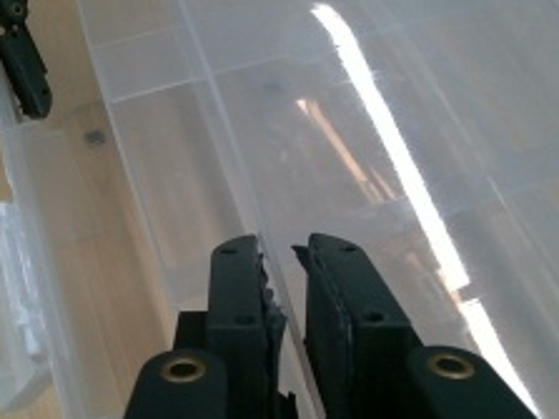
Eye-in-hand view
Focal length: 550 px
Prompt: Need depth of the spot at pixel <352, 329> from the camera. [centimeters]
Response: 7.6 cm

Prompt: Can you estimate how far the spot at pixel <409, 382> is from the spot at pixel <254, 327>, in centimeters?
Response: 2.2 cm

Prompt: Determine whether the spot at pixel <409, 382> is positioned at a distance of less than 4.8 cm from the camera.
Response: No

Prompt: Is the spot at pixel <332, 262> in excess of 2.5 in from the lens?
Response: Yes

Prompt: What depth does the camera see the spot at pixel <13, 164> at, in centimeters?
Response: 21.3 cm

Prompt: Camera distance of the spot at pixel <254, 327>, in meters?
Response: 0.076 m

